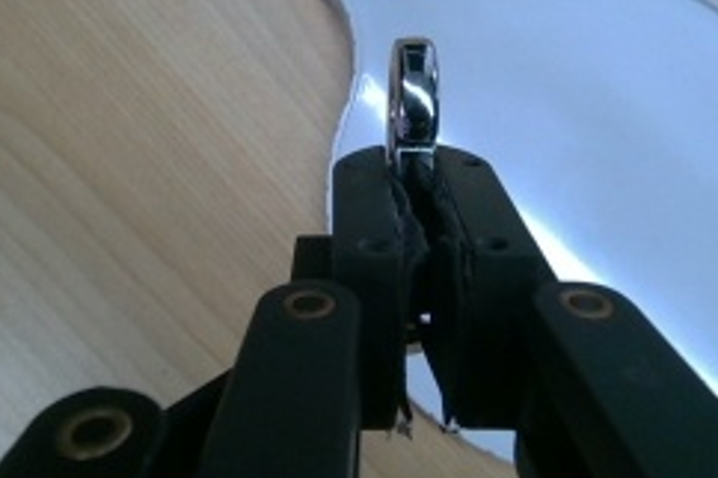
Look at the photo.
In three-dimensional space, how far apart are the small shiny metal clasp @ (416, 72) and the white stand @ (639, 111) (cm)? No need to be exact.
Close to 14 cm.

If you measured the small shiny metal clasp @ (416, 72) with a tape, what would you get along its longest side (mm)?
Looks like 19 mm.

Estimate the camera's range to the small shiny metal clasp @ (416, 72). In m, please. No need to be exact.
The depth is 0.10 m.

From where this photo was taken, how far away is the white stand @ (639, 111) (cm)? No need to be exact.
22 cm from the camera.

